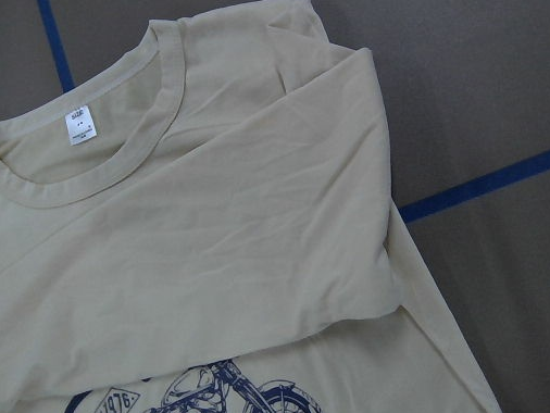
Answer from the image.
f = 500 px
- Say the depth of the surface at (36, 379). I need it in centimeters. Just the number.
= 34.9
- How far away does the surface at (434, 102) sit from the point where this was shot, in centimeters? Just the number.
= 29.3
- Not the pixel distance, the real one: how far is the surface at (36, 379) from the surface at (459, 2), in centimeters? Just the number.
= 36.8
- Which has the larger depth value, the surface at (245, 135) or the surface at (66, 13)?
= surface at (66, 13)
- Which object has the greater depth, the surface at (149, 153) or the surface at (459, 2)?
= surface at (149, 153)
